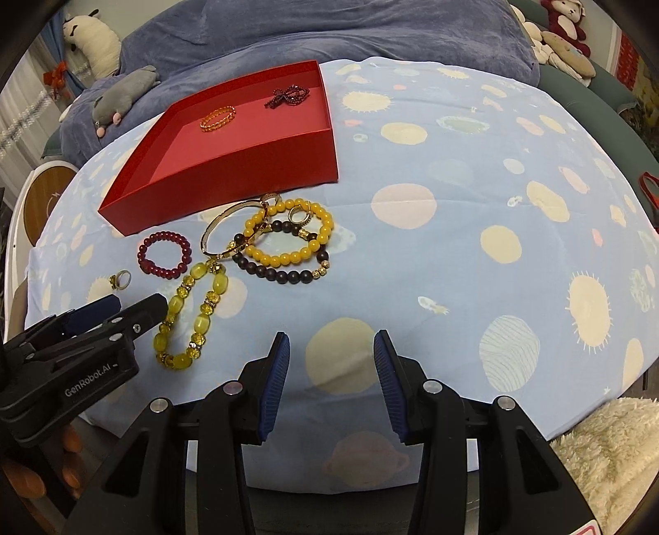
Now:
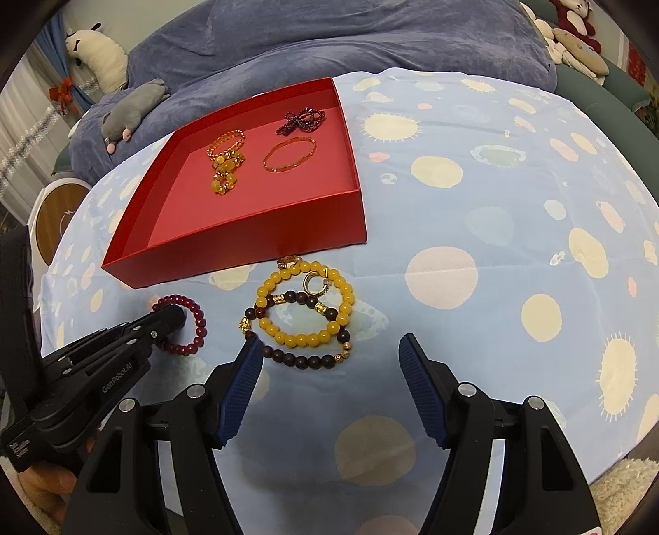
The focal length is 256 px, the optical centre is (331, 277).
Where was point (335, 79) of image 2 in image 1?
[320, 65]
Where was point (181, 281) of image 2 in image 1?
[171, 222]
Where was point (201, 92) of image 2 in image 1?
[192, 79]
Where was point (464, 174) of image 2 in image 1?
[429, 136]
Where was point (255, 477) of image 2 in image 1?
hidden
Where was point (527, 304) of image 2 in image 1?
[486, 232]
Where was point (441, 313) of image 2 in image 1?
[404, 233]
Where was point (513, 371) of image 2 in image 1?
[477, 285]
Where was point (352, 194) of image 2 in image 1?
[325, 132]
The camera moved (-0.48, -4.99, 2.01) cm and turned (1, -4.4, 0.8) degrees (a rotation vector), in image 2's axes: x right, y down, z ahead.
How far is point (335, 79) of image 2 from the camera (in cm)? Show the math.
Match in image 1: (320, 65)
Lens distortion: too large to triangulate
Estimated depth ≈ 35.4 cm
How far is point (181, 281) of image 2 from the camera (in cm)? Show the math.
Match in image 1: (171, 222)
Lens distortion: too large to triangulate
Estimated depth ≈ 20.0 cm
